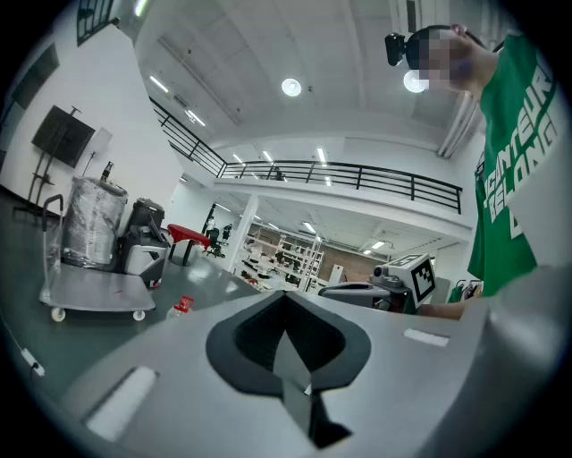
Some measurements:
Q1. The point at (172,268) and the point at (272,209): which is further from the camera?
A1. The point at (272,209).

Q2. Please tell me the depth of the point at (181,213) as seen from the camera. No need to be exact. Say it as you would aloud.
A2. Five hundred sixteen centimetres.

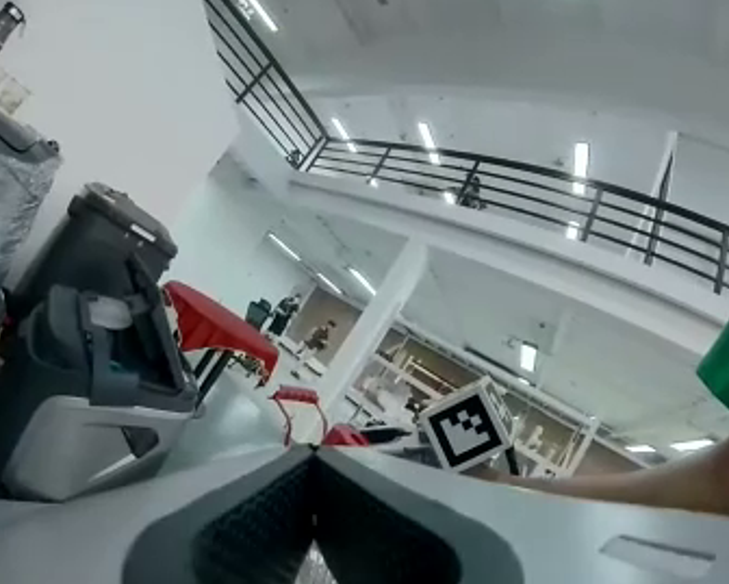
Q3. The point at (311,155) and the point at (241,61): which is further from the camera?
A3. The point at (311,155).

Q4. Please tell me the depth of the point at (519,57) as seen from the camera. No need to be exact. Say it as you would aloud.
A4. Three hundred seventy-nine centimetres.

